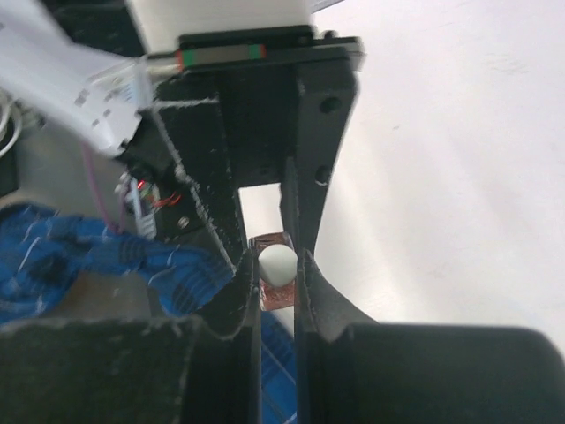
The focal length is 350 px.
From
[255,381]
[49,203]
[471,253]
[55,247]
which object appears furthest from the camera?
[49,203]

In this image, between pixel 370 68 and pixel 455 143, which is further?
pixel 370 68

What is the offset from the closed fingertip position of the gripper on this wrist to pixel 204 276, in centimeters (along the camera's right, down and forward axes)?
(-10.1, 5.9, 29.4)

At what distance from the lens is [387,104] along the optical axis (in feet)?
1.76

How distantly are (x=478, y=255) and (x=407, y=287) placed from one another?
98 millimetres

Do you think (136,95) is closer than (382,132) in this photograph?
No

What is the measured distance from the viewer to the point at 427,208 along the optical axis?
1.545ft

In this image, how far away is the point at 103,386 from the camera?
0.03 metres

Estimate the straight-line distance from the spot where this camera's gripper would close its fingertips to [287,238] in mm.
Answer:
18

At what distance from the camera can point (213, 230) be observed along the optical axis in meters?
0.15

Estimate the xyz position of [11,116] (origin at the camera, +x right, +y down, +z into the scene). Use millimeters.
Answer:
(-529, -195, 664)

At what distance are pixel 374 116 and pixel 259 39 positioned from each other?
1.480ft

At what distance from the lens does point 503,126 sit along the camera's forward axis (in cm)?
48.6

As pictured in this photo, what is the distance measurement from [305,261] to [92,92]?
15.00 inches

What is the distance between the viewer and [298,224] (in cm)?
15.6

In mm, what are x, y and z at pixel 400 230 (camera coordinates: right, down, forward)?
(159, 18, 469)

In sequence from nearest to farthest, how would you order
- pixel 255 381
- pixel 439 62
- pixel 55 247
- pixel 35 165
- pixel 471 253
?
pixel 255 381 < pixel 471 253 < pixel 55 247 < pixel 439 62 < pixel 35 165

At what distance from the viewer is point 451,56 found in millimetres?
542

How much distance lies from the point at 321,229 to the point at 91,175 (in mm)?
425

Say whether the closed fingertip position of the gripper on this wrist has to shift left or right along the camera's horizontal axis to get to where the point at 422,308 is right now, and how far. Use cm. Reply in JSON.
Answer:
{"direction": "right", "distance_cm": 17.6}

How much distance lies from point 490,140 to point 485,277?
197mm

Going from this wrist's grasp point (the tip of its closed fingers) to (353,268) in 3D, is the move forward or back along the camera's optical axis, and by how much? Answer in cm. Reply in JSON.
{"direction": "forward", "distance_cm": 31.5}

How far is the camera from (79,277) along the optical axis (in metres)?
0.54

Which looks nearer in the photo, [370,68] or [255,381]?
[255,381]

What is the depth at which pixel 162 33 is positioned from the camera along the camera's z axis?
0.11m

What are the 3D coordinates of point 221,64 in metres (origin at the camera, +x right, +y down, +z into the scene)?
(-0.021, -0.050, 0.114)

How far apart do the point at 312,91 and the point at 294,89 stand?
12 millimetres
